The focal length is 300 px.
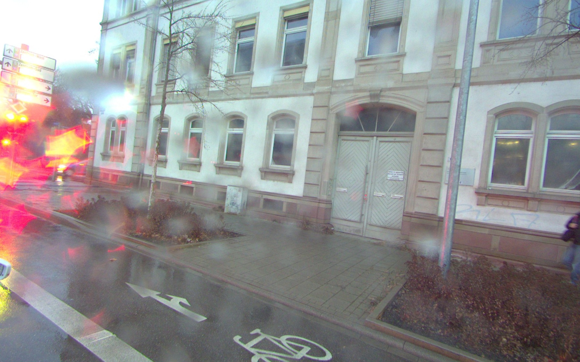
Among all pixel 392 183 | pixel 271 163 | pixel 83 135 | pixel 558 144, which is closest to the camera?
pixel 558 144

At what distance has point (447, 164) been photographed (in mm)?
8051

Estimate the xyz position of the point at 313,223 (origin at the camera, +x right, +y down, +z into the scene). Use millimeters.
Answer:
(746, 1116, 9875)

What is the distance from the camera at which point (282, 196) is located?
1072 cm

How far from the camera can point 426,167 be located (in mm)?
8230

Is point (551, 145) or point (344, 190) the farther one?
point (344, 190)

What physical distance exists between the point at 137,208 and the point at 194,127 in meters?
6.52

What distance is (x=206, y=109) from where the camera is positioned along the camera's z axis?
43.0ft

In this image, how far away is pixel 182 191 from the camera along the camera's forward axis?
13.8 meters

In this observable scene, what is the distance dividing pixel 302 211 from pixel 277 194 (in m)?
1.27

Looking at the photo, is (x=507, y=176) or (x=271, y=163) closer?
(x=507, y=176)

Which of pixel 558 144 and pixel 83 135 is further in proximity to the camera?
pixel 83 135

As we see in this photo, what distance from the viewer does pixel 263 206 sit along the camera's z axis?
36.7 ft

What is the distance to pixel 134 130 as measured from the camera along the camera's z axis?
1559cm

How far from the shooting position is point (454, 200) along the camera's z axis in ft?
26.0

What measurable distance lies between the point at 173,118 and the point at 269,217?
724 centimetres

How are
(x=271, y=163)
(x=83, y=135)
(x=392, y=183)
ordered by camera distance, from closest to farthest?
(x=392, y=183)
(x=271, y=163)
(x=83, y=135)

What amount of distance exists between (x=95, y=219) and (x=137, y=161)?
826cm

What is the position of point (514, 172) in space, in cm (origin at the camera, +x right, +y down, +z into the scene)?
(558, -40, 746)

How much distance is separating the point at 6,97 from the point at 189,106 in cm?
770

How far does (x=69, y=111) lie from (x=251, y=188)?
1035 cm

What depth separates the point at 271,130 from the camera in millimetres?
11245

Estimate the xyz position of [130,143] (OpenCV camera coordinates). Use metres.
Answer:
(-8.48, -2.30, 15.73)
